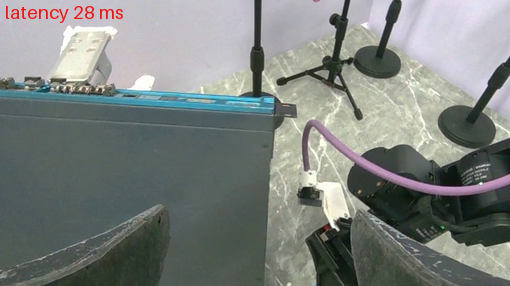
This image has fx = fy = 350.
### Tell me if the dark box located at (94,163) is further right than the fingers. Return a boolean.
false

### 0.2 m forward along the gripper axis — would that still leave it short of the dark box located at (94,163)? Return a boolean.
false

